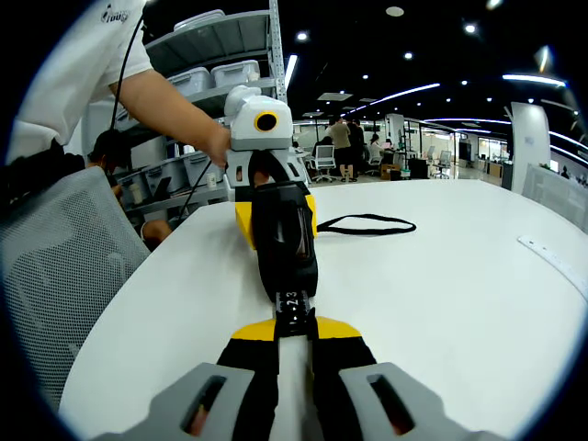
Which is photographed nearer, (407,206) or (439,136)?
(407,206)

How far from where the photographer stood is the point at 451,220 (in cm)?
24.8

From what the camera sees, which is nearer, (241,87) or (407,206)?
(241,87)

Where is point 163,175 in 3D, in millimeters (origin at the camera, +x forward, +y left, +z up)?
(1070, 911, 351)

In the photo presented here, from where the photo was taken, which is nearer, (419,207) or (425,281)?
(425,281)

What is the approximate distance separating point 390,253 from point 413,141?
20.267 feet

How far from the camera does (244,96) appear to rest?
0.192 metres

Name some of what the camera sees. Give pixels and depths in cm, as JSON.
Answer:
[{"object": "case", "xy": [285, 233], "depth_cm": 13.4}]

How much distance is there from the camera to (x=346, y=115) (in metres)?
5.346

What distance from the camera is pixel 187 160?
3.492ft

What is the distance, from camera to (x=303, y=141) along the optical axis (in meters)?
5.419

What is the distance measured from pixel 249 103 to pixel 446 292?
0.275m

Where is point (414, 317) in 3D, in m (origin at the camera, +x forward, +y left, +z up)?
(0.111, -0.085, -0.065)

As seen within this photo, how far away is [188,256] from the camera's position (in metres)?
0.232

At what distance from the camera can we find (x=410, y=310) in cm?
11.8

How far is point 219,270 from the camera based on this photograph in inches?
7.79

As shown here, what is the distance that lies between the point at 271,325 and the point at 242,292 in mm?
75

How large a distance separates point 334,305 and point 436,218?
253 millimetres
